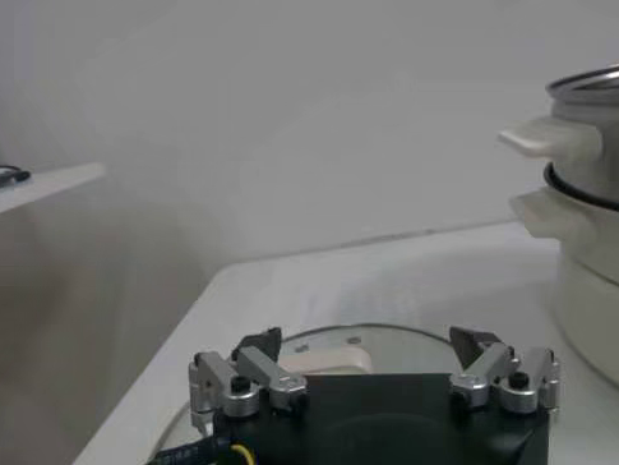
> For this image, determine the depth of the spot at pixel (64, 183).
A. 0.33 m
B. 0.21 m
C. 0.52 m
D. 0.83 m
C. 0.52 m
> What's the depth to the spot at pixel (563, 254)?
A. 0.90 m
B. 1.49 m
C. 0.33 m
D. 0.55 m
C. 0.33 m
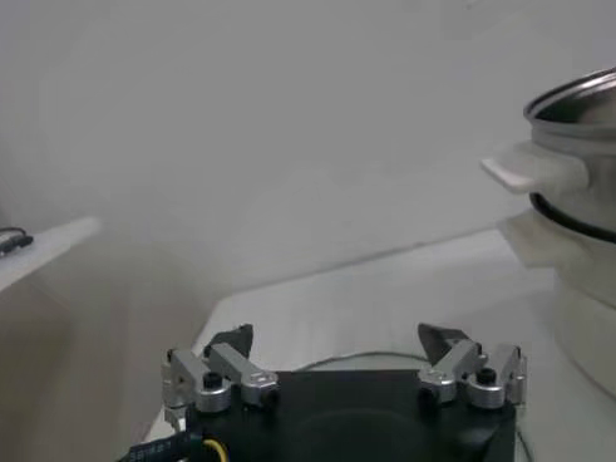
> For this image, determine the depth of the spot at pixel (13, 421).
A. 0.35 m
B. 0.88 m
C. 0.56 m
D. 0.22 m
B. 0.88 m
> What's the depth to the spot at pixel (315, 127)?
A. 0.62 m
B. 0.32 m
C. 1.20 m
A. 0.62 m
